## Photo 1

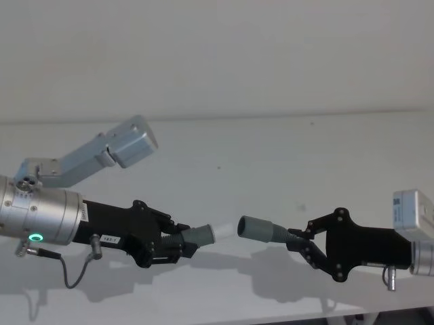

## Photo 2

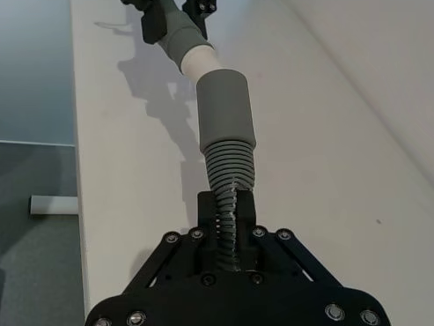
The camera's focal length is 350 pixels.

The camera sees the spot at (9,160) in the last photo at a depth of 1.139 meters.
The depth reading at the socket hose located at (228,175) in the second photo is 0.169 meters.
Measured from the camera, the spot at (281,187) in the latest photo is 0.372 meters away.
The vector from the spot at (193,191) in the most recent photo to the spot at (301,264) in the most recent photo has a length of 0.191 meters.
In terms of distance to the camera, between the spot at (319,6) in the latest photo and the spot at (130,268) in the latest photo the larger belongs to the spot at (319,6) in the latest photo.
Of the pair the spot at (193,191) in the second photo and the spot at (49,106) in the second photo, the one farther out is the spot at (49,106) in the second photo.
